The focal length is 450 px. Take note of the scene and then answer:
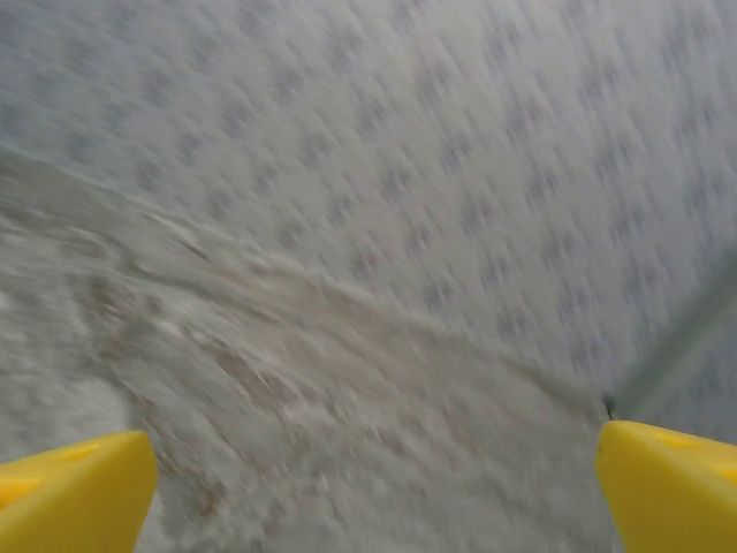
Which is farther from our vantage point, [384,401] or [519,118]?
[519,118]

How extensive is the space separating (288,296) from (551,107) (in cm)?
39.5

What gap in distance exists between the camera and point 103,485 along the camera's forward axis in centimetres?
7.8

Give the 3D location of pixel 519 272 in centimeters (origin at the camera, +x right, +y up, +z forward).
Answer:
(20.6, 0.6, 61.6)

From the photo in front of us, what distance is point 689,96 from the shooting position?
19.33 inches

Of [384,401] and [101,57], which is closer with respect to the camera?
[384,401]

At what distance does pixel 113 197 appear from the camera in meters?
0.653

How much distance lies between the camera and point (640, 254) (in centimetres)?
57.4

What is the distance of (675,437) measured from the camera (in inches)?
3.23

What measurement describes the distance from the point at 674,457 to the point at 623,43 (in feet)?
1.788

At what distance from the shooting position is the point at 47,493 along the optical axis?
0.218 feet

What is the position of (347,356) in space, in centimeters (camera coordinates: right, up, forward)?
(-2.7, -9.3, 52.8)

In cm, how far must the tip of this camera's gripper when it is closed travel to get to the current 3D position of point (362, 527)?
31.2

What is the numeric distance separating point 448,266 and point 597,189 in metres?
0.211

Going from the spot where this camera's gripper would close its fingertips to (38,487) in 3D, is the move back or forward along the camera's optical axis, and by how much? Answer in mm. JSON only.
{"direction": "back", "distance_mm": 25}

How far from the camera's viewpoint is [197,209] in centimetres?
67.5

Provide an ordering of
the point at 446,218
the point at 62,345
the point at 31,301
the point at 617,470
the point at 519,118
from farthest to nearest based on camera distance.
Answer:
the point at 446,218
the point at 519,118
the point at 31,301
the point at 62,345
the point at 617,470

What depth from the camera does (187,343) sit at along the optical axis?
460 mm

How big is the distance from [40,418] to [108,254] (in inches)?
9.68

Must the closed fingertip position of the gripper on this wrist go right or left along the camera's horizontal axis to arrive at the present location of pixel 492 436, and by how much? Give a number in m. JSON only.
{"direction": "right", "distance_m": 0.134}

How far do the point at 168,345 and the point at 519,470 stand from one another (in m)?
0.383

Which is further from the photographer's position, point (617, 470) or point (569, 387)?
point (569, 387)

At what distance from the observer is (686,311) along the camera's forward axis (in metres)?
0.584

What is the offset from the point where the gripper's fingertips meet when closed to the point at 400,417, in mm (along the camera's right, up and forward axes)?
(31, -113, 380)

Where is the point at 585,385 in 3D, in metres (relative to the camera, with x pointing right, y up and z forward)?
(0.316, -0.159, 0.655)

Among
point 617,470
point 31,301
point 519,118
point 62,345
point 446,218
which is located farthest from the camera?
point 446,218

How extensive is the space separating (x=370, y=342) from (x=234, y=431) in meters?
0.216
